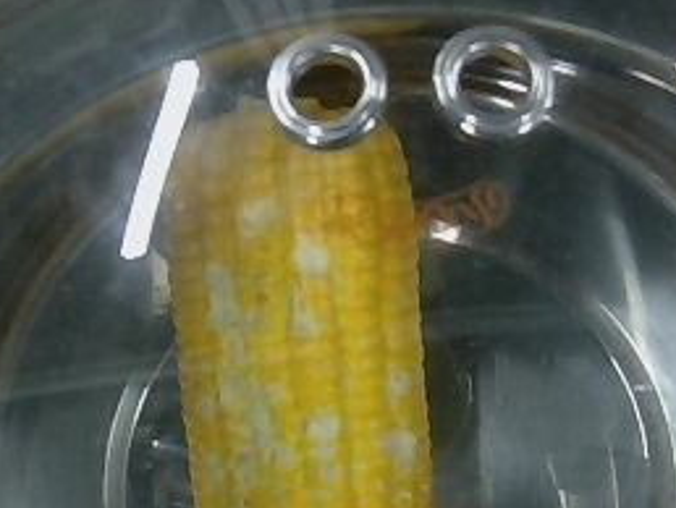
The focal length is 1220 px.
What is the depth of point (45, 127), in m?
0.200
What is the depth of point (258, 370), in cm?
22.4
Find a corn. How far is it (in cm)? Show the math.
Position in the image: (294, 299)
Endpoints: (180, 355), (420, 339)
Size in the image = √((420 - 180)² + (355 - 339)²) = 241 px
Real size ≈ 4.6 cm
Depth = focal length × real size / size in the image = 1220 × 4.6 / 241 = 23.3 cm
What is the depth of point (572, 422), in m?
0.292
